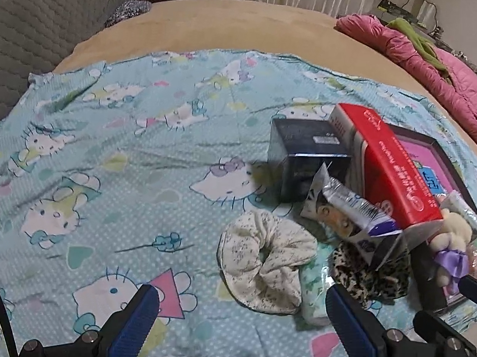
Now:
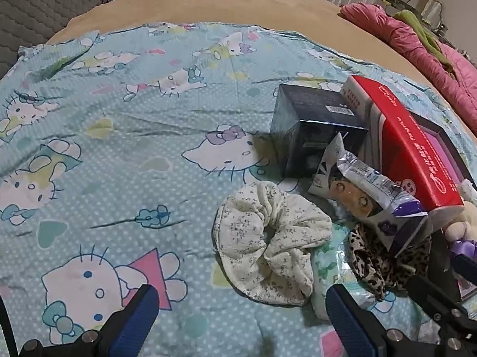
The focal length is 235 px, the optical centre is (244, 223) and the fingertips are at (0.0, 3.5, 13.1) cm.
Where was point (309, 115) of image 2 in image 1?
[298, 148]
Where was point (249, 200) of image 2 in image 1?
[247, 227]
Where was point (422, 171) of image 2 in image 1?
[400, 192]
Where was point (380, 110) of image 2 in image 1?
[363, 136]
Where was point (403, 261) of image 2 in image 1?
[386, 273]
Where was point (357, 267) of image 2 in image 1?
[339, 280]
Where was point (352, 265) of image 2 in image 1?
[335, 278]
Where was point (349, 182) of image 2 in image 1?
[332, 206]
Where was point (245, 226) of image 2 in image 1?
[243, 249]
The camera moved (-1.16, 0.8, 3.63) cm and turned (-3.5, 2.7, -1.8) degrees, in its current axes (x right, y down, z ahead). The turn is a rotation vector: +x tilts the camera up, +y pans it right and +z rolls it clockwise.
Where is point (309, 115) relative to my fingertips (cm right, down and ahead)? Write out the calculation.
Same point in image 1: (298, 148)
Lens distortion: too large to triangulate
Estimated depth ≈ 18.4 cm
Right of the camera ≈ 5.7 cm
Down from the camera ≈ -9.4 cm
From the fingertips = (right, down, depth) − fingertips = (5.7, -9.4, 18.4) − (0.0, 3.5, 13.1) = (5.7, -12.9, 5.3) cm
Between the fingers? no
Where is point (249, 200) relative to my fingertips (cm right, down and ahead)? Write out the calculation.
Same point in image 1: (247, 227)
Lens distortion: small
Without the rotation = (247, 227) rotated by (3.5, -2.7, 1.8) degrees = (236, 213)
Shift in x = 236 − 249 = -13 px
Pixels from centre = 236 − 244 = -8 px
Depth = (focal length × move right − pixels from centre × move ahead) / shift = (235 × (-1.16) − (-8) × 3.63) / (-13) = (-272.6 − (-29.04)) / (-13) = -243.56 / (-13) = 18.7 cm
Right of the camera = (x − centre x) × depth / focal length = (249 − 244) × 18.7 / 235 = 0.4 cm
Down from the camera = (y − centre y) × depth / focal length = (200 − 223) × 18.7 / 235 = -1.8 cm
From the fingertips = (right, down, depth) − fingertips = (0.4, -1.8, 18.7) − (0.0, 3.5, 13.1) = (0.4, -5.3, 5.6) cm
Between the fingers? no
